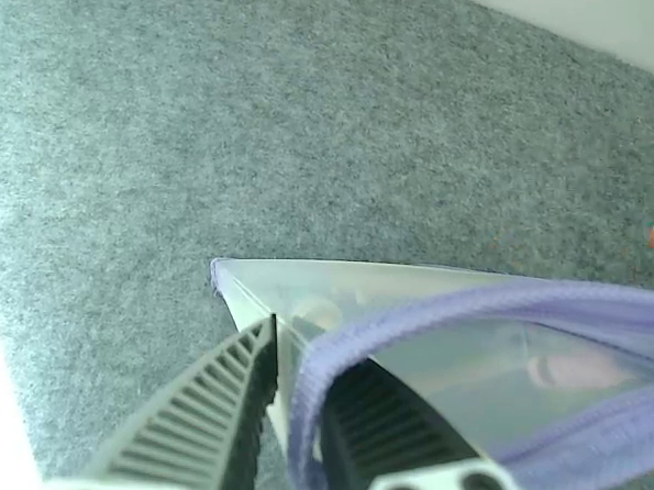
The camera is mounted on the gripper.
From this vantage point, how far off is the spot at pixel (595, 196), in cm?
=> Approximately 38.5 centimetres.
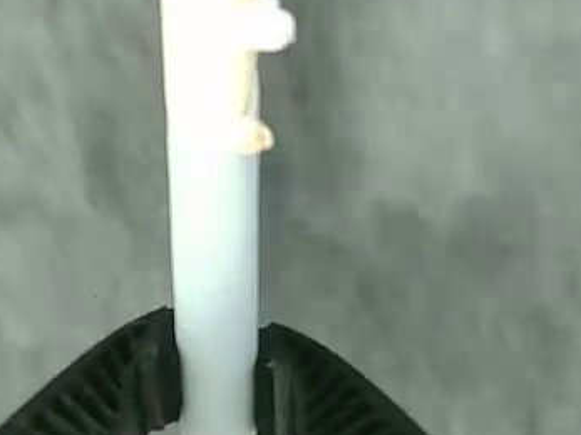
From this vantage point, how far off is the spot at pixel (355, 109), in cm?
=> Approximately 12.2 centimetres.
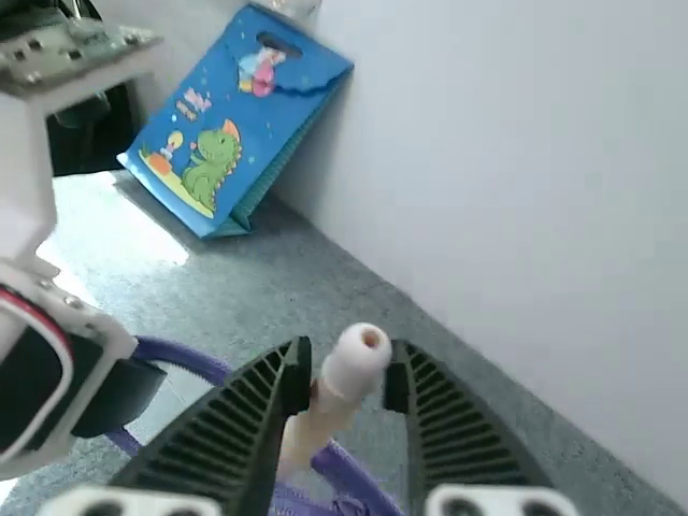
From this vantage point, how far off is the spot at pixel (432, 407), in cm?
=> Approximately 9.7 centimetres.
